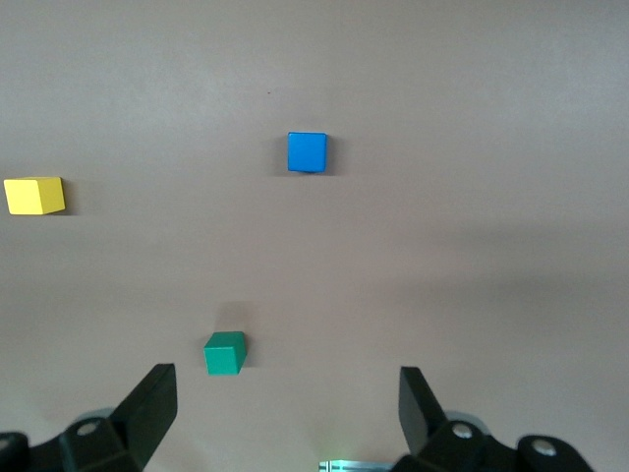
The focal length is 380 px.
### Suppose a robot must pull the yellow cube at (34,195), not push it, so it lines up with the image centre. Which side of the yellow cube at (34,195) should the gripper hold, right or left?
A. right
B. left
A

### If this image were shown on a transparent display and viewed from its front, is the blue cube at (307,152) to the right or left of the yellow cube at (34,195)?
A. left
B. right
B

